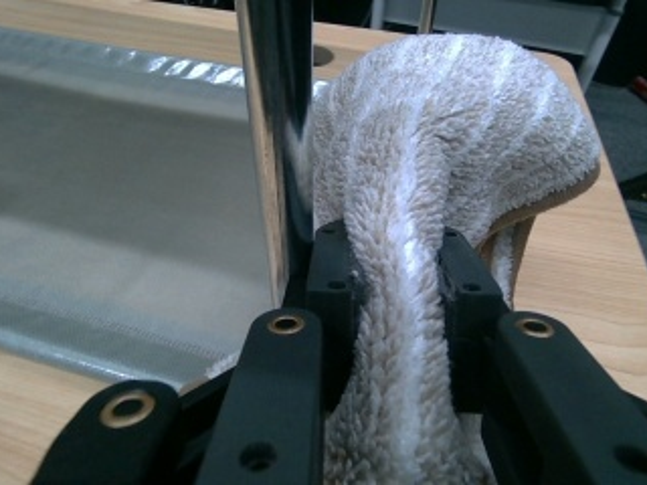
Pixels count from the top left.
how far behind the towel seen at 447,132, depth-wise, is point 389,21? Point 389,21 is farther by 1410 mm.
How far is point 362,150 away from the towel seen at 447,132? It's about 21 mm.
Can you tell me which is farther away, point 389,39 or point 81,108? Probably point 389,39.
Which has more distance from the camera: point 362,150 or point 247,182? Probably point 247,182.
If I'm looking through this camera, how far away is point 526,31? That's 1422 mm.
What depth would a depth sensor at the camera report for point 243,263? 233 mm from the camera.
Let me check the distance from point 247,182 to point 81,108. ~157 mm
